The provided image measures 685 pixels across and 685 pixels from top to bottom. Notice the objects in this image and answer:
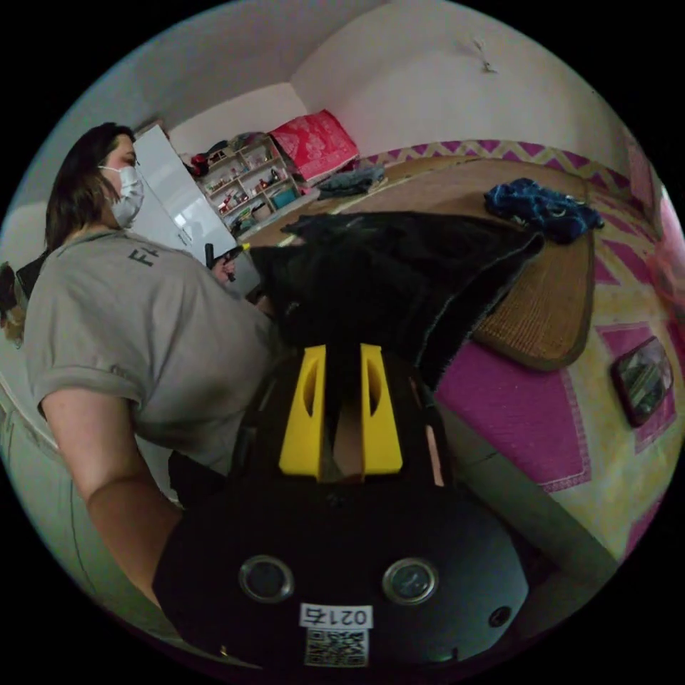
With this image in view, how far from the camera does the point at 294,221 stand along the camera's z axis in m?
1.105

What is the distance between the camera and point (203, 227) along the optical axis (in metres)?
1.902

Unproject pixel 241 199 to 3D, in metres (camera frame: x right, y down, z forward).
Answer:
(-1.543, -2.240, 2.353)

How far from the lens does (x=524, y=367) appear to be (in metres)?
0.163

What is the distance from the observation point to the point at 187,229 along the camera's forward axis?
1.785 m

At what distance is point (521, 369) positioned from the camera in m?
0.162

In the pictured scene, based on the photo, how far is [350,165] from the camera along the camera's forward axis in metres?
2.357

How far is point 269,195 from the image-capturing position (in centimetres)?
249.8

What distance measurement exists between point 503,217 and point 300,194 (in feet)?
10.538

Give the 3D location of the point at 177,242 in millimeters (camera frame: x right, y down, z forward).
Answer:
(-2026, -1283, 1770)

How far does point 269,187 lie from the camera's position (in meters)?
2.377

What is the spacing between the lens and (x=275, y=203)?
257.8 centimetres

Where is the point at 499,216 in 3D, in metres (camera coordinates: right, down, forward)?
(0.382, -0.321, 0.345)
